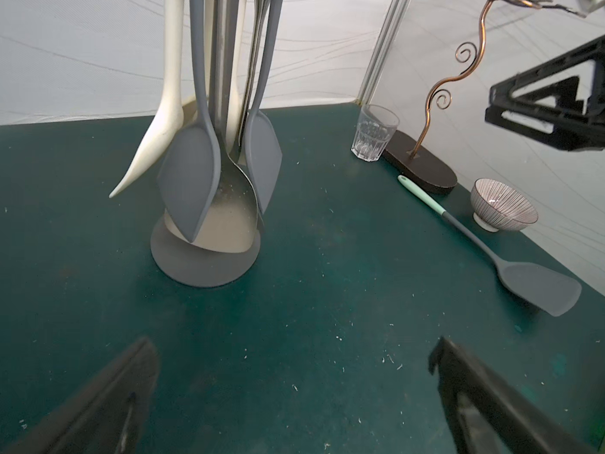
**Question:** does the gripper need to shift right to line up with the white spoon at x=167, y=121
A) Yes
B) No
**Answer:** B)

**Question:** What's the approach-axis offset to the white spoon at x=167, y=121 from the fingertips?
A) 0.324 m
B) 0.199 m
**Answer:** B)

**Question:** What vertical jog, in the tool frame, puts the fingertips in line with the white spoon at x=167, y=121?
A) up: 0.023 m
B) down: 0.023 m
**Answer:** A)

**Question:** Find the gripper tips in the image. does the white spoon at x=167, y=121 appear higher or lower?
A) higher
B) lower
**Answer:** A)

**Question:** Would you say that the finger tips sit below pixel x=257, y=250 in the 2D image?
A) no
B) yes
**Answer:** B)

